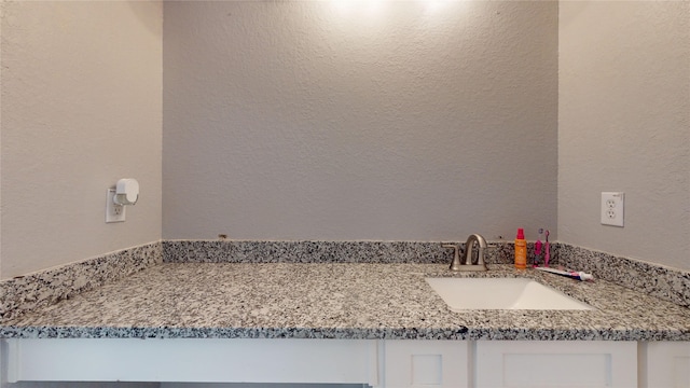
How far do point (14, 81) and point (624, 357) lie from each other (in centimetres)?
151

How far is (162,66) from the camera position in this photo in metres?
1.30

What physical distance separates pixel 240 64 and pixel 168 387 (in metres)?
1.43

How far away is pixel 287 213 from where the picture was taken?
131cm

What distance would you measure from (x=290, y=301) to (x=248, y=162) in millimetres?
662

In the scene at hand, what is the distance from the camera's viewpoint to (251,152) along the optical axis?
1305 millimetres

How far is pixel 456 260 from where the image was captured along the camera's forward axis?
1.21 m

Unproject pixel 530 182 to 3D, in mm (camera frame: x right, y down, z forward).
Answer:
(750, -46, 1286)

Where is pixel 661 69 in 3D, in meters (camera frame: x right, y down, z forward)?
(0.87, -0.34, 0.88)

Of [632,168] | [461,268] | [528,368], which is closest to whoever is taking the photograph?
[528,368]

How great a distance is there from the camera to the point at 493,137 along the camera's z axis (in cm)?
129

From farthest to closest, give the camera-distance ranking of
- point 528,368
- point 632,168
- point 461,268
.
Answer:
1. point 461,268
2. point 632,168
3. point 528,368

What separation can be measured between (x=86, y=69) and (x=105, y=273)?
621 mm

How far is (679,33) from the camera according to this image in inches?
32.6

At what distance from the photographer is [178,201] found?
131cm

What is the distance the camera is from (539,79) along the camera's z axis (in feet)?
4.23

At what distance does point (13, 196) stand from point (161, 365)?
1.72 ft

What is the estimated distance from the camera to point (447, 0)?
1290 millimetres

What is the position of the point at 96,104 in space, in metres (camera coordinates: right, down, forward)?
(-0.76, -0.28, 0.98)

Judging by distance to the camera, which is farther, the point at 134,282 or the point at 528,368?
the point at 134,282

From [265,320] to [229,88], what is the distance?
966 mm

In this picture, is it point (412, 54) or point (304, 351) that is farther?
point (412, 54)

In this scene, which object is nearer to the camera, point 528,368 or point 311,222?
point 528,368
